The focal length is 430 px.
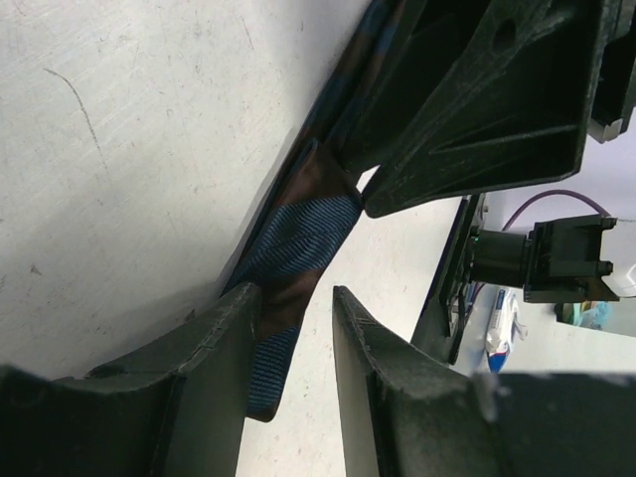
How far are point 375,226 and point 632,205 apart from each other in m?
0.625

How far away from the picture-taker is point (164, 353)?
83 mm

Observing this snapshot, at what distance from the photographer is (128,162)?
0.362 ft

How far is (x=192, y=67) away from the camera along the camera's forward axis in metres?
0.125

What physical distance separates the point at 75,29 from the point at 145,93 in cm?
2.2

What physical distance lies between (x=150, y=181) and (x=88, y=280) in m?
0.031

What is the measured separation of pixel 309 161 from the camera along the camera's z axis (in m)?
0.168

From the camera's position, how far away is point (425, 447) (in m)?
0.044

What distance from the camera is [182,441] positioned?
6.8 cm

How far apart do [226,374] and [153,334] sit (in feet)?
0.114

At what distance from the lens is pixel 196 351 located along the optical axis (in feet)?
0.278

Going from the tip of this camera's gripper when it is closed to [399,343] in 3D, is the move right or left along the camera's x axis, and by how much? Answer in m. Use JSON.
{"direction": "right", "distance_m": 0.027}

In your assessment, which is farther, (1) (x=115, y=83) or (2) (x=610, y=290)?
(2) (x=610, y=290)

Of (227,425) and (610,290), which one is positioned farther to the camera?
(610,290)

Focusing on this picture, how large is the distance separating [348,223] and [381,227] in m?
0.097

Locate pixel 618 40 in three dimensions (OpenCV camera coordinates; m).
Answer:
(0.096, -0.064, 0.140)

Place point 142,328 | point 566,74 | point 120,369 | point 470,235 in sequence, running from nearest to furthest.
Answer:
point 120,369
point 142,328
point 566,74
point 470,235

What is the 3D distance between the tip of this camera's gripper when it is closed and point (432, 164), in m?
0.072

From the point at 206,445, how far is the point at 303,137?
0.127m

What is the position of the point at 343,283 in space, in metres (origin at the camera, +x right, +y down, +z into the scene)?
(0.014, 0.025, 0.233)

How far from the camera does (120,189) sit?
109mm

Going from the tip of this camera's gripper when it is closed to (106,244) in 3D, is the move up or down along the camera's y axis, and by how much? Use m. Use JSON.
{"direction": "up", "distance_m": 0.017}

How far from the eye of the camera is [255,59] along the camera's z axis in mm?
150

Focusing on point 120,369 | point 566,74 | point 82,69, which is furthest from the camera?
point 566,74

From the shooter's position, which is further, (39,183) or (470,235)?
(470,235)

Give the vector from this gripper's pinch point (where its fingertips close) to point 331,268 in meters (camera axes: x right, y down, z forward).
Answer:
(0.016, -0.003, 0.069)

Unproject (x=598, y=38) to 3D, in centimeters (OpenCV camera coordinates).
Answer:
(8.0, -5.7, 12.5)
